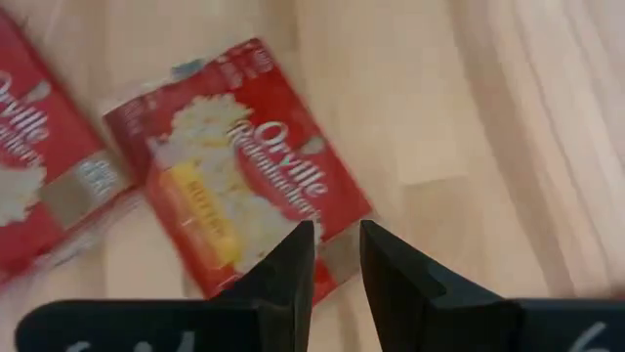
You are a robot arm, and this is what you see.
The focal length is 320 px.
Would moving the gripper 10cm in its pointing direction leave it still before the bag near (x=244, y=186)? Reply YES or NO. NO
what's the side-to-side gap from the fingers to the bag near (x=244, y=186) 4.7cm to the left
